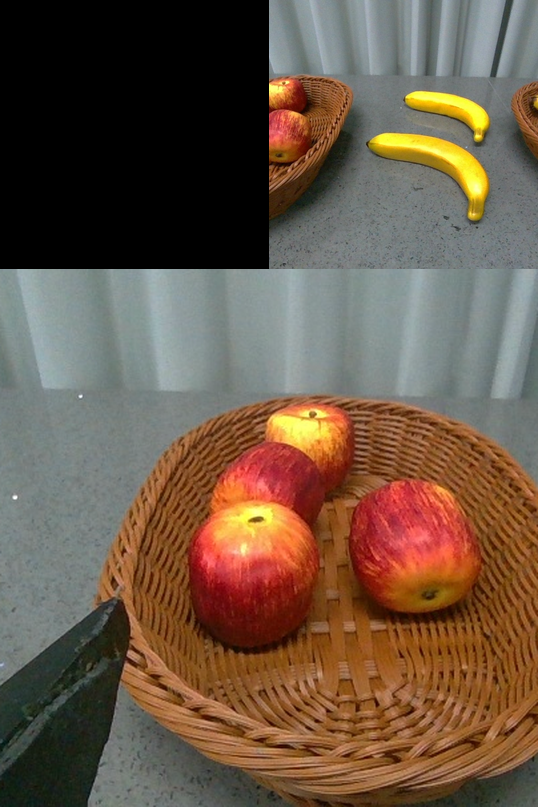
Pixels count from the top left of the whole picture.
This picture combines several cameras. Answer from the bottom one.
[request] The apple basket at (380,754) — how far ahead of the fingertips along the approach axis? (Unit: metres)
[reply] roughly 0.026 m
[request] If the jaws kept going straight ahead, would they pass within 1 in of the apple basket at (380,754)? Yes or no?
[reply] no
